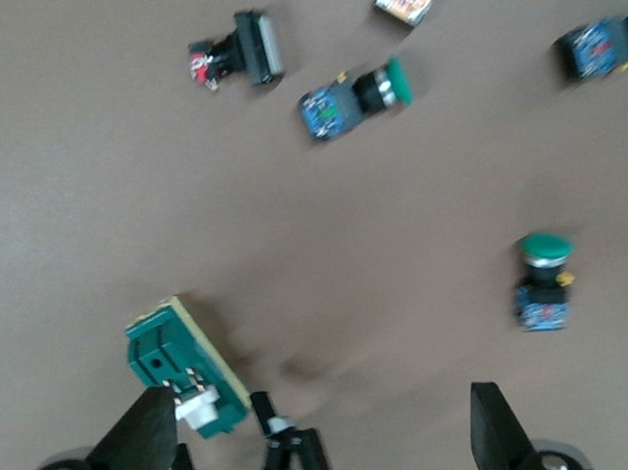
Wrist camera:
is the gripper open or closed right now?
the gripper is open, with its two black fingers spread well apart.
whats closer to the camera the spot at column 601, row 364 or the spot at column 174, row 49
the spot at column 174, row 49
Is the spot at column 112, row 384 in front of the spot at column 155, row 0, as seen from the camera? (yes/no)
no
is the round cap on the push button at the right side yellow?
no, it's green
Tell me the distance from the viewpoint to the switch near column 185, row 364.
410 millimeters
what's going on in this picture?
several small electrical parts, including green push buttons and a teal block with a white piece on it, are scattered on a plain greyish-brown surface in front of a black gripper.
